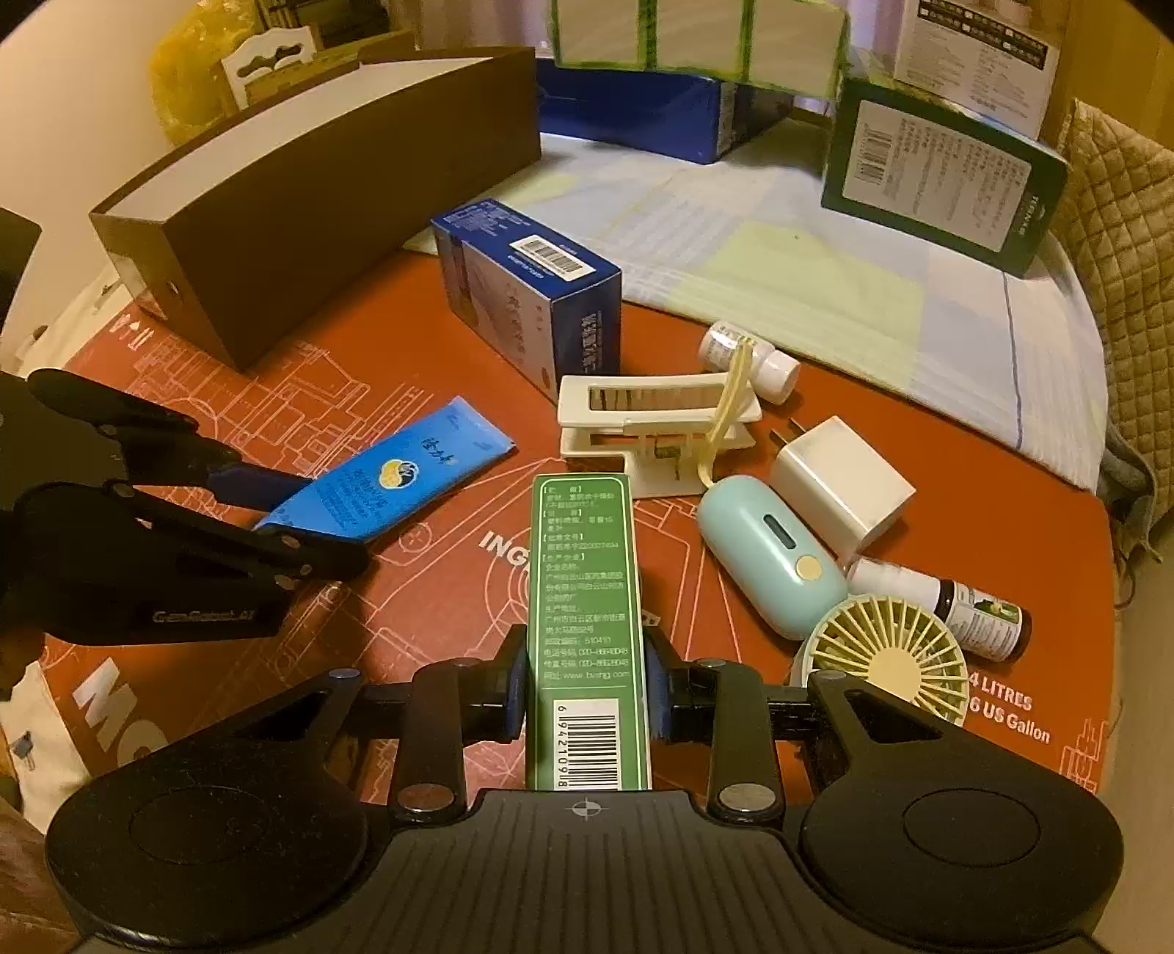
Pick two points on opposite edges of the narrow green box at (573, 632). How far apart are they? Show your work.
True size ~ 2.5 cm
Edges: (527, 632), (642, 632)
Size in pixels = 642 - 527 = 115 px
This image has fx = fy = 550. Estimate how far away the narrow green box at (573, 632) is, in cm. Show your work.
Distance = focal length * true size / size in pixels = 550 * 2.5 / 115 = 12.0 cm
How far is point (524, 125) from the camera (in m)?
0.411
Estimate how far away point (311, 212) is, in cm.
28.6
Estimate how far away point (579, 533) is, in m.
0.137
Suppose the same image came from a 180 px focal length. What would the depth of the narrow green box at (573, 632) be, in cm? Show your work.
Distance = focal length * true size / size in pixels = 180 * 2.5 / 115 = 3.9 cm
